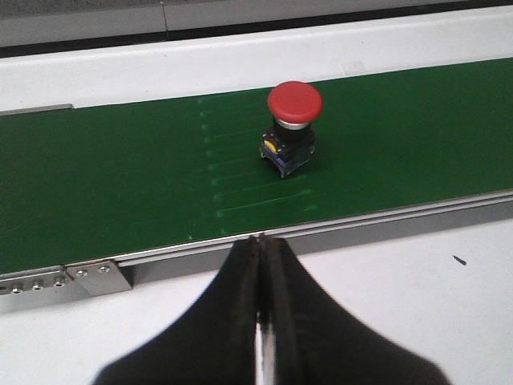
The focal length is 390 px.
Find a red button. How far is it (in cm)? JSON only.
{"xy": [294, 102], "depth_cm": 27.4}
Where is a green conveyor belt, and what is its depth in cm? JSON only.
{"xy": [104, 180], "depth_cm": 32.0}
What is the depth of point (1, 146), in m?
0.33
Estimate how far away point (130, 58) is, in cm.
49.3
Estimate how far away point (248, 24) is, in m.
0.53
